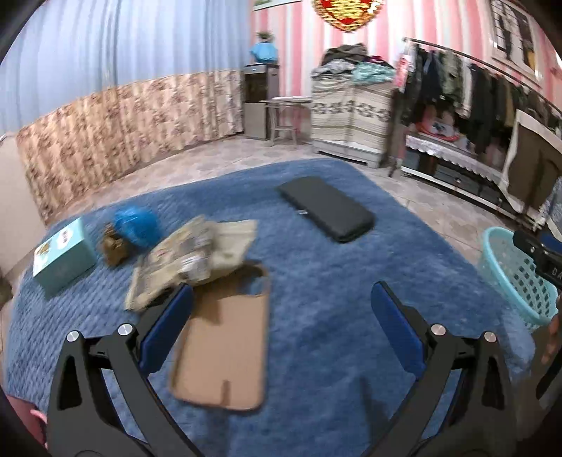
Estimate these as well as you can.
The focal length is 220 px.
Is the blue bedspread located at (316, 274) more in the foreground than the flat black case located at (327, 213)?
yes
farther from camera: the crumpled blue plastic bag located at (137, 229) or the flat brown cardboard sheet located at (228, 338)?
I'd go with the crumpled blue plastic bag.
Where along the depth axis is the spot at pixel (321, 164), counting from the camera?
The camera is 0.443 metres from the spot at pixel (321, 164).
depth from camera for the small brown wad located at (112, 248)
Looks like 0.211 metres.
What is the depth value of the spot at pixel (315, 301)?
The camera is 0.198 metres from the spot at pixel (315, 301).
